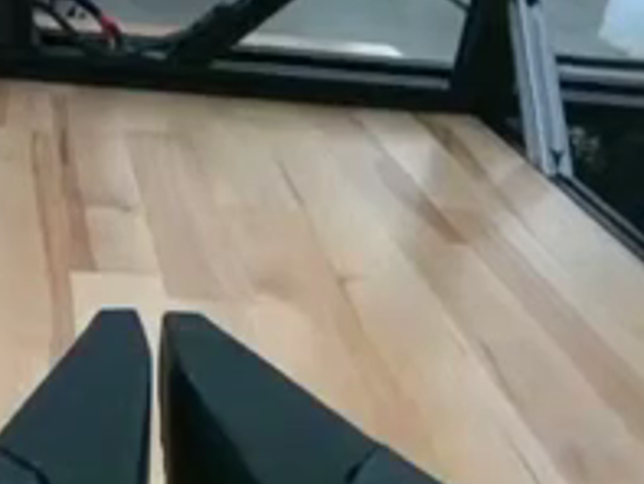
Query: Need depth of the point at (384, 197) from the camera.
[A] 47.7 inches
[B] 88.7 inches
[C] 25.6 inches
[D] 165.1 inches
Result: C
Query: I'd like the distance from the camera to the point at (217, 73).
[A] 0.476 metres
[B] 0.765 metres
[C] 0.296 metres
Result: B
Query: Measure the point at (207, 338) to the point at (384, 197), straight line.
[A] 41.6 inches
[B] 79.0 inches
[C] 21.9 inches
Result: C
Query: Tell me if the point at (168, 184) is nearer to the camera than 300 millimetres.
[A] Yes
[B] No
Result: B
